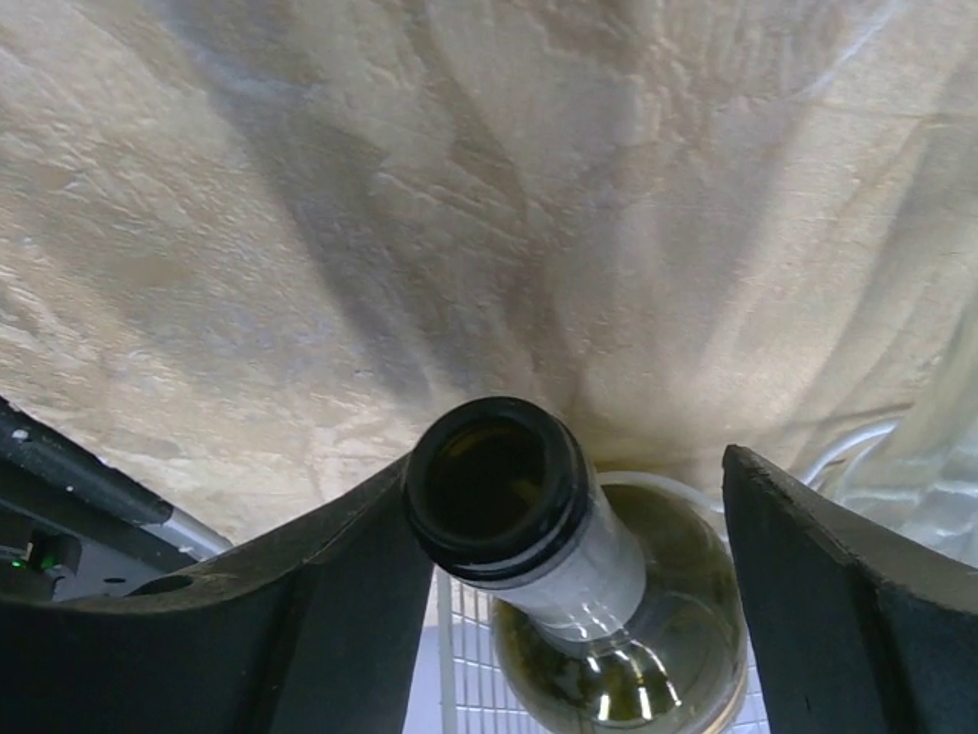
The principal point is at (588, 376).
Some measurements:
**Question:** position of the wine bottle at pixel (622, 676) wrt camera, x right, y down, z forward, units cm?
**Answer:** (0.8, 7.4, 16.4)

